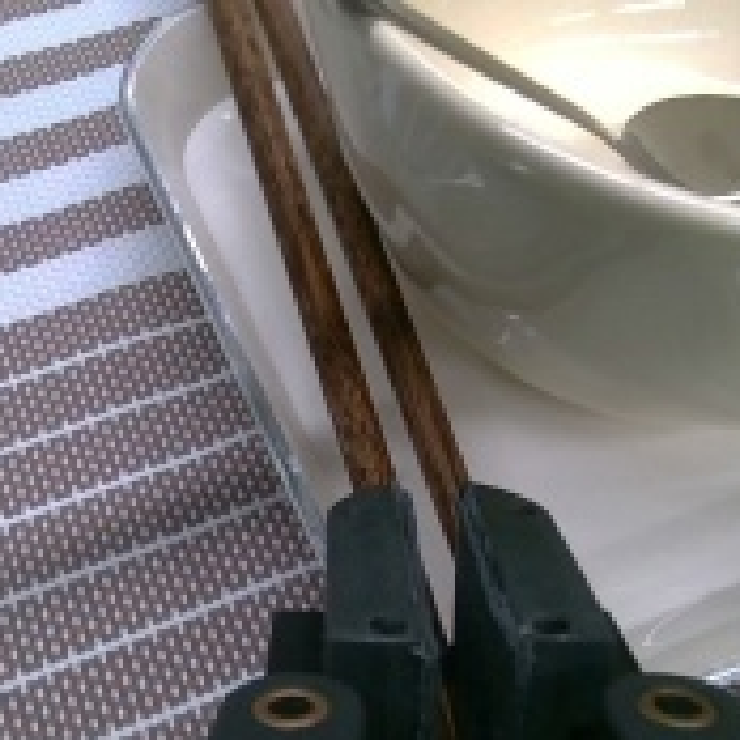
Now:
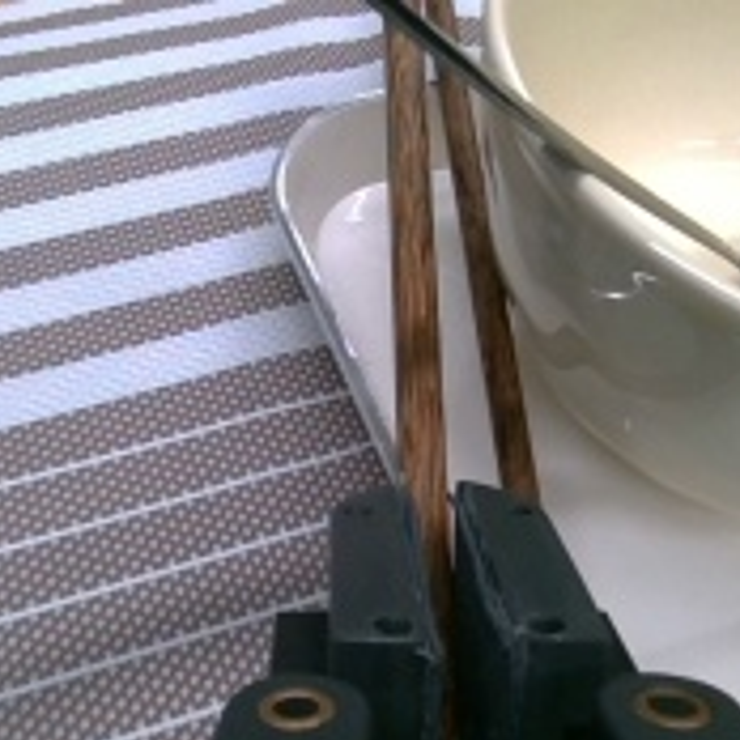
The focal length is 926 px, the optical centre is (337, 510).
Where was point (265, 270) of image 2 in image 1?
[126, 194]
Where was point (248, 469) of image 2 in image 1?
[107, 408]
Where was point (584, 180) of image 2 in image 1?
[387, 34]
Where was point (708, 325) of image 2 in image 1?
[534, 190]
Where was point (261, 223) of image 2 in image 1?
[122, 145]
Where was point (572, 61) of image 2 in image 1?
out of view
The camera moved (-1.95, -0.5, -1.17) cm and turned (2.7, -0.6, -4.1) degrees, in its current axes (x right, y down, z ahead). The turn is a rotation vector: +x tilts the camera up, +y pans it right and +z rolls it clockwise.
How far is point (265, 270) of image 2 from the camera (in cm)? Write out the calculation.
Same point in image 1: (126, 194)
Lens distortion: small
Without the rotation = (126, 194) rotated by (-2.7, 0.6, 4.1) degrees = (160, 229)
Parallax in x = 160 − 265 = -105 px
Pixels from centre = 160 − 337 = -177 px
Depth = (focal length × move right − pixels from centre × move ahead) ÷ parallax = (926 × (-1.95) − (-177) × (-1.17)) ÷ (-105) = (-1805.7 − 207.09) ÷ (-105) = -2012.79 ÷ (-105) = 19.2 cm
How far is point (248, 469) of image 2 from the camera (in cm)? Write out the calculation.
Same point in image 1: (107, 408)
Lens distortion: small
Without the rotation = (107, 408) rotated by (-2.7, 0.6, 4.1) degrees = (125, 436)
Parallax in x = 125 − 248 = -123 px
Pixels from centre = 125 − 337 = -212 px
Depth = (focal length × move right − pixels from centre × move ahead) ÷ parallax = (926 × (-1.95) − (-212) × (-1.17)) ÷ (-123) = (-1805.7 − 248.04) ÷ (-123) = -2053.74 ÷ (-123) = 16.7 cm
